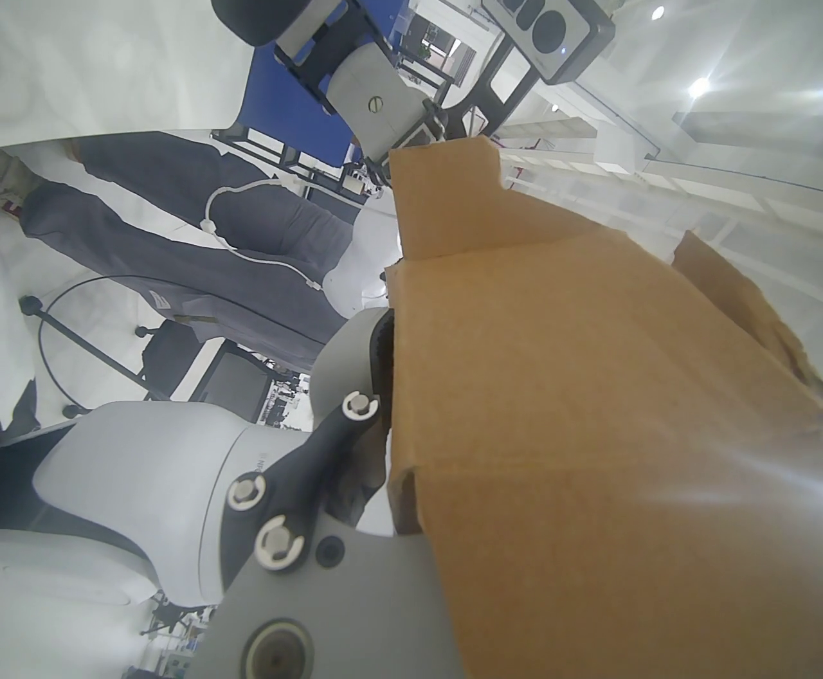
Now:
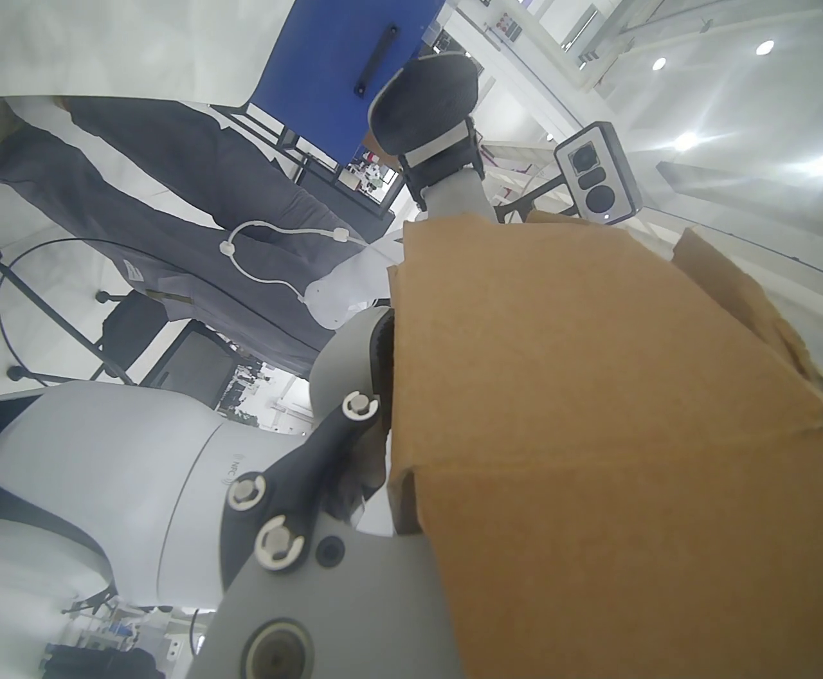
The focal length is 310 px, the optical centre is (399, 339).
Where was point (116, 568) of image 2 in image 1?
[159, 570]
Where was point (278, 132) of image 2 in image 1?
[279, 151]
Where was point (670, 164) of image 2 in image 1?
[686, 114]
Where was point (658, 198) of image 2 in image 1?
[679, 151]
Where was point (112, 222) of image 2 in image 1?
[134, 258]
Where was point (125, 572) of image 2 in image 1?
[169, 574]
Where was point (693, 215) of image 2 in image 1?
[719, 162]
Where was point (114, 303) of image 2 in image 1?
[151, 335]
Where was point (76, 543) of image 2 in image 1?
[122, 550]
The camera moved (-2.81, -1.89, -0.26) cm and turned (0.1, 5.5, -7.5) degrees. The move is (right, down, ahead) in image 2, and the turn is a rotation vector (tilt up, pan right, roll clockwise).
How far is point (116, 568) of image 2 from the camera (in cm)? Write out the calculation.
Same point in image 1: (159, 570)
Lens distortion: too large to triangulate
Depth ≈ 27.0 cm
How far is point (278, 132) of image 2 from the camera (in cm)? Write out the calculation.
Same point in image 1: (279, 151)
Lens distortion: small
With the camera's turn undone = (279, 151) rotated by (-0.1, -5.5, 7.5) degrees = (271, 128)
Parallax in x = 271 - 278 = -7 px, too small to triangulate
Depth ≈ 179.4 cm
